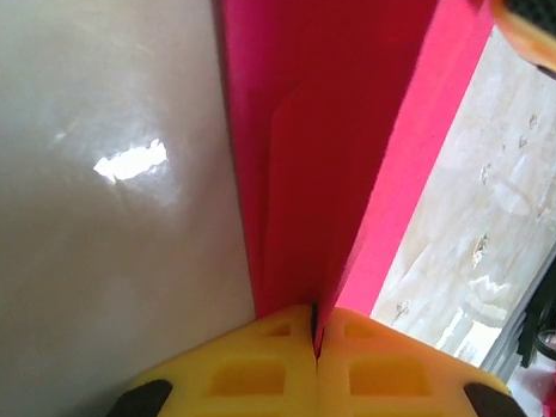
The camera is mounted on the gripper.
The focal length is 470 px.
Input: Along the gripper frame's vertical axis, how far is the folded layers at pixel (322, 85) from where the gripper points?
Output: up by 0.053 meters
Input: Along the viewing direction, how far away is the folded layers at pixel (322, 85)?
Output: 0.063 meters
